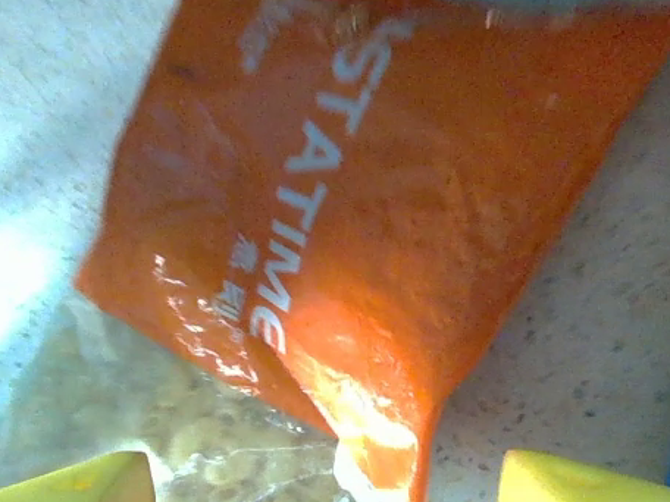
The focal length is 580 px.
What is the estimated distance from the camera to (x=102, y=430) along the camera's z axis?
0.192 m

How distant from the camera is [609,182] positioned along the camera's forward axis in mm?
180

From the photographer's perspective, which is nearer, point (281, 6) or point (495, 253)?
point (495, 253)

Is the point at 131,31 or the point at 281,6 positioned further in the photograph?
the point at 131,31

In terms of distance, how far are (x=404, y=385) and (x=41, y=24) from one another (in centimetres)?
29.8

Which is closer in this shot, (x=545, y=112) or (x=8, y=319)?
(x=545, y=112)

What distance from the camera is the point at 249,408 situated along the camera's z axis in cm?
17.5

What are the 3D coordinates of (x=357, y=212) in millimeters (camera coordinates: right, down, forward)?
(6, -10, 155)

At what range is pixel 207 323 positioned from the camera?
0.595 feet

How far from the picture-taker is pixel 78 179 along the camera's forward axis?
10.76 inches

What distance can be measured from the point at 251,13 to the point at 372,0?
4.1cm

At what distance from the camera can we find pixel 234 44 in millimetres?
194

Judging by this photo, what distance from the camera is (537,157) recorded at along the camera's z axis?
5.68 inches

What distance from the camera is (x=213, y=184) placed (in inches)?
7.36

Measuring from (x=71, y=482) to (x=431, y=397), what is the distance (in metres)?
0.084

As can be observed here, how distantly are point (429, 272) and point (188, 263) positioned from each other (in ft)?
0.276

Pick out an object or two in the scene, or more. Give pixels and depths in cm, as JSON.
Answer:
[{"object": "orange bag", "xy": [388, 190], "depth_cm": 15.3}]

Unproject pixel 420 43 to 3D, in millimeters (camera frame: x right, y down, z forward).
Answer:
(24, -58, 164)
